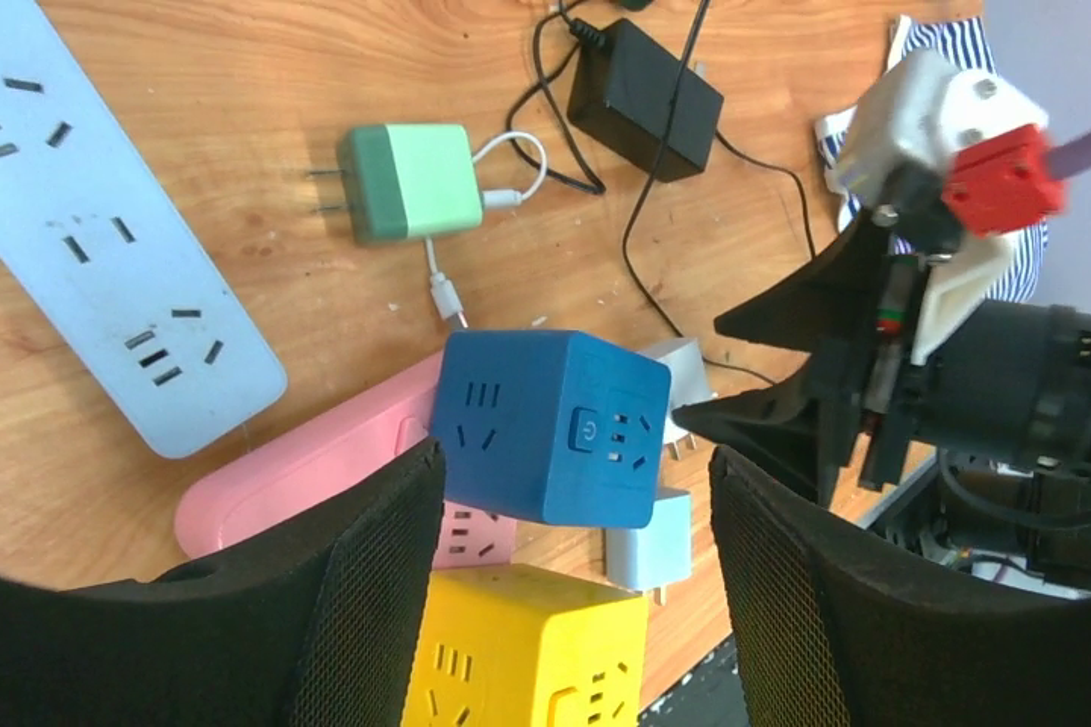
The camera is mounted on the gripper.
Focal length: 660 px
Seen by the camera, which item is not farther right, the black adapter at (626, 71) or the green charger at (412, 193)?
the green charger
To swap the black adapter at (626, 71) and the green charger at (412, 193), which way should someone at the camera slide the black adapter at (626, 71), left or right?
left
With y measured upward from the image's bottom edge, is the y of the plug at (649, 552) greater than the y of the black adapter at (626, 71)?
no
